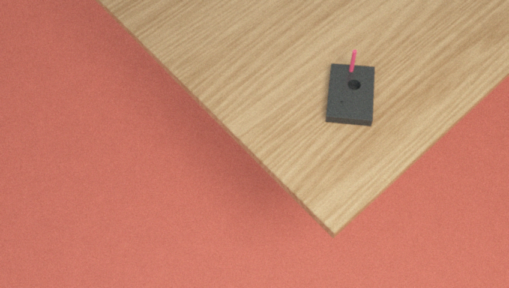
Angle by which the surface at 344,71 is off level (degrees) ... 0
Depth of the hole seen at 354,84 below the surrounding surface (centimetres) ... 2
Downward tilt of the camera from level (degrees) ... 61
